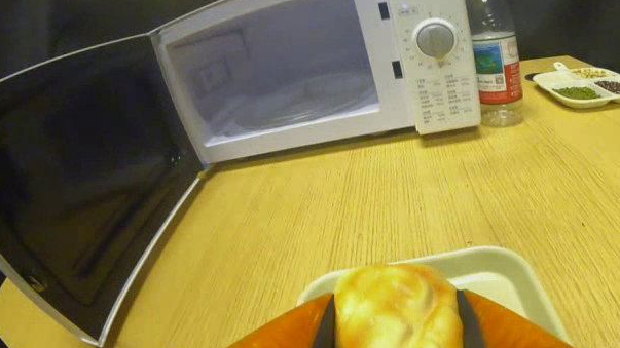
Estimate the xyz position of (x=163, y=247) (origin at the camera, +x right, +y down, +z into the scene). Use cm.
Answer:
(-17.2, 9.4, 35.4)

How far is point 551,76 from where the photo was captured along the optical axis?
39.6 centimetres

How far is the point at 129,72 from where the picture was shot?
13.96 inches

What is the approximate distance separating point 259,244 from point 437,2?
320mm

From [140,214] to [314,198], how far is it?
8.13 inches

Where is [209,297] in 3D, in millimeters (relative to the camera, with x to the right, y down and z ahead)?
(-92, 118, 265)

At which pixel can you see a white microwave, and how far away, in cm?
[319, 54], 38.9 cm

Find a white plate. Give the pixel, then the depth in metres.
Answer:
(499, 270), 0.184 metres

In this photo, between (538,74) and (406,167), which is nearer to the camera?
(406,167)

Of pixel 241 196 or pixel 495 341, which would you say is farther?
pixel 241 196

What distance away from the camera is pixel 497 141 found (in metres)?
0.341

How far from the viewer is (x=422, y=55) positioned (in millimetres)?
319

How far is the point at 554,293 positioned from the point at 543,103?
356mm

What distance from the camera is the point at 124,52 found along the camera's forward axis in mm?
344

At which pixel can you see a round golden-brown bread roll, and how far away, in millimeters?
[398,324], 111 millimeters

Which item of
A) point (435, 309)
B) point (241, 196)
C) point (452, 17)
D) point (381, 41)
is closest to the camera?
point (435, 309)

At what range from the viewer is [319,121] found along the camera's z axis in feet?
1.417

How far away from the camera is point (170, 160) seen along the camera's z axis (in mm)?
427

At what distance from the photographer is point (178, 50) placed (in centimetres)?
39.9

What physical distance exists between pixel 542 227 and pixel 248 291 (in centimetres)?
24.1
